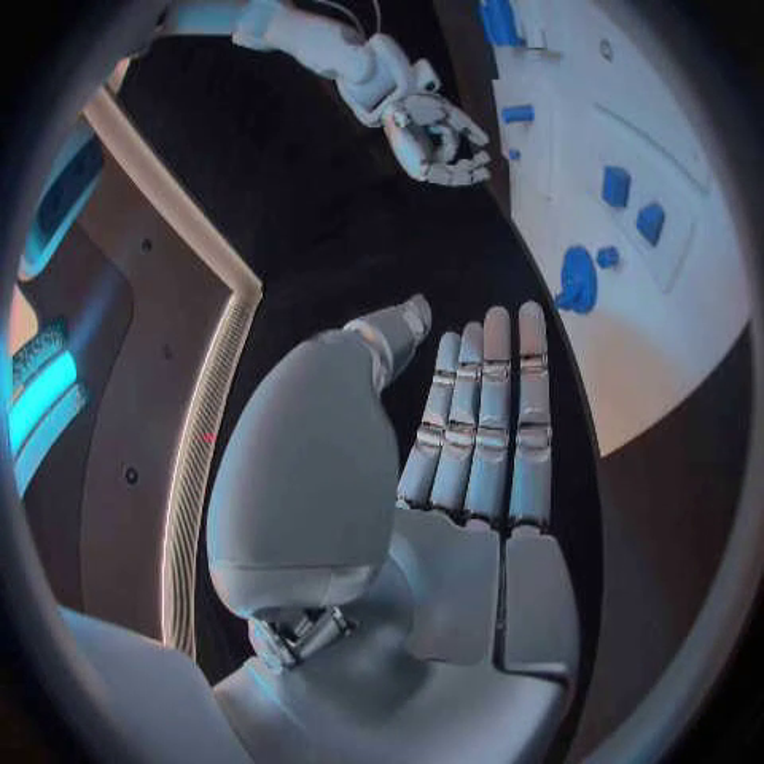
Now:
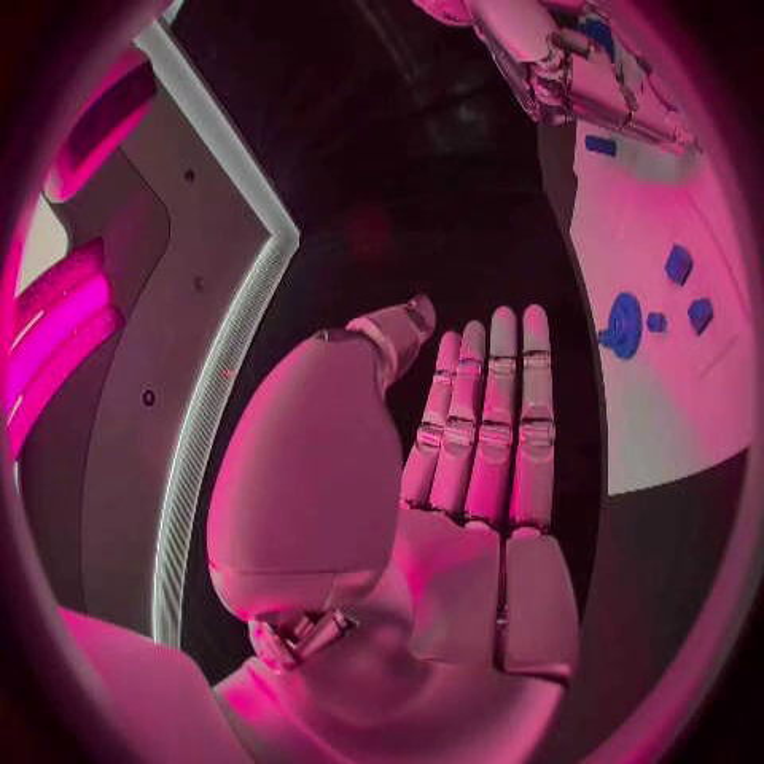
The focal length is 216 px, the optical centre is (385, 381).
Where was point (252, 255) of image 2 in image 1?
[217, 314]
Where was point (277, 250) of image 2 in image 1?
[241, 304]
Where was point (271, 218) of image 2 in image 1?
[231, 274]
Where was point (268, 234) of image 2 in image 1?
[229, 291]
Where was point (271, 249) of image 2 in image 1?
[235, 304]
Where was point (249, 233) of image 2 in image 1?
[210, 292]
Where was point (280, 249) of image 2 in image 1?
[244, 302]
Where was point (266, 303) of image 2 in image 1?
[236, 359]
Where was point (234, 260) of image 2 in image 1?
[200, 322]
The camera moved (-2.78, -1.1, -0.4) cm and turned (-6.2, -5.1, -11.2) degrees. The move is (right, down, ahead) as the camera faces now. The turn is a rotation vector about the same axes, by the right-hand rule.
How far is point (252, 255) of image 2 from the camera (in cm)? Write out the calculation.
Match in image 1: (217, 314)
Lens distortion: too large to triangulate
Estimated depth ≈ 142.3 cm
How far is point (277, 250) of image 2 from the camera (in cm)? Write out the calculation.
Match in image 1: (241, 304)
Lens distortion: too large to triangulate
Estimated depth ≈ 155.8 cm
